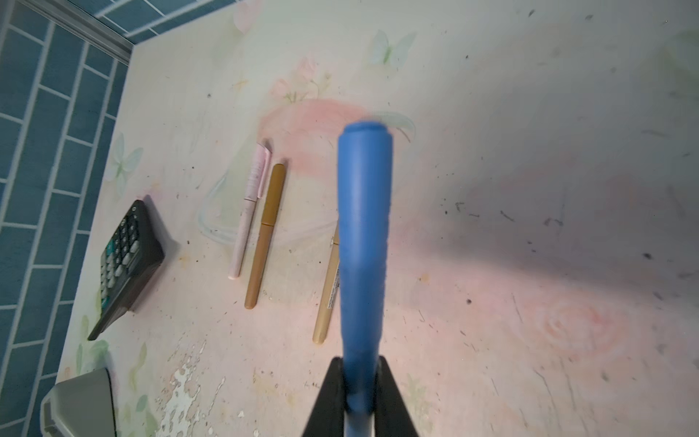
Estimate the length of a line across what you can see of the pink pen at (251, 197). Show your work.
Real span ≈ 13.6 cm
Edge pixels: (232, 278), (264, 146)
Span in pixels = √((264 − 232)² + (278 − 146)²) = 136 px
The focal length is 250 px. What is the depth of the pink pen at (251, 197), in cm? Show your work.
Depth = focal length × real span / span in pixels = 250 × 13.6 / 136 = 25.0 cm
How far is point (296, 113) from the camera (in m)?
0.260
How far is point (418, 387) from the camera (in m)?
0.175
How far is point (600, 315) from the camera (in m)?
0.140
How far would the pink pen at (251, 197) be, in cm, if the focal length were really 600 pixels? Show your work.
Depth = focal length × real span / span in pixels = 600 × 13.6 / 136 = 60.0 cm
